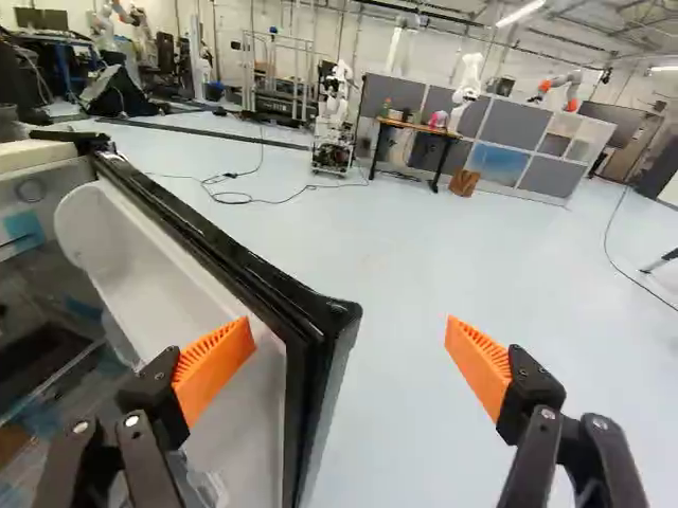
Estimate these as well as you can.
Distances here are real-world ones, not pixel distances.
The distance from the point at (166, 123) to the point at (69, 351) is 5.37 meters.
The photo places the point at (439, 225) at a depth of 2.56 meters.
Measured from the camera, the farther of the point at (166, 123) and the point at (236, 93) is the point at (236, 93).
